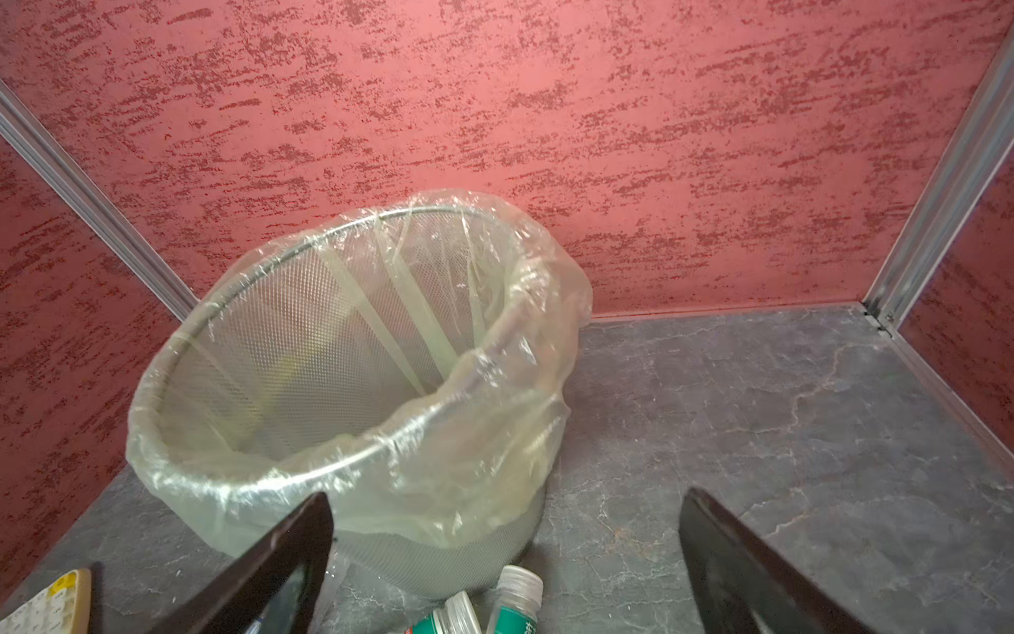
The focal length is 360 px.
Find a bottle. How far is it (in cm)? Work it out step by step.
Pixel: (519, 588)
Endpoints: (496, 598), (539, 608)
Span in the image = sqrt((539 - 496)^2 + (608 - 598)^2) = 44 px
Physical span ≈ 3.8 cm
Depth = focal length * physical span / span in the image = 360 * 3.8 / 44 = 31.1 cm
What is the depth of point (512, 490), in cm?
20.2
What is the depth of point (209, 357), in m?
0.271
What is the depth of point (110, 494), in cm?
53.4
